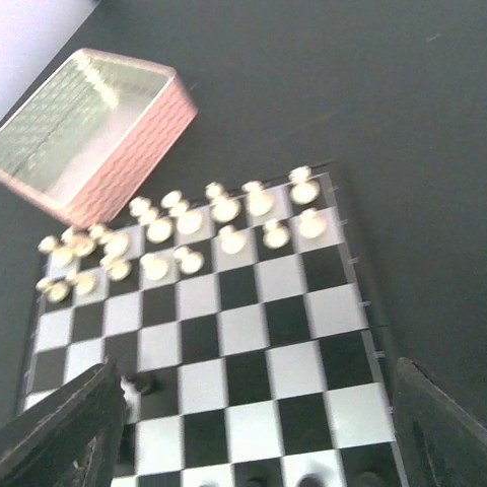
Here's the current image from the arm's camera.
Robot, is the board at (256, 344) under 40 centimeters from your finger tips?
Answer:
Yep
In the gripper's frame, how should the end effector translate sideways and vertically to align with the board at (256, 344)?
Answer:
Right: 0.1 centimeters and down: 10.4 centimeters
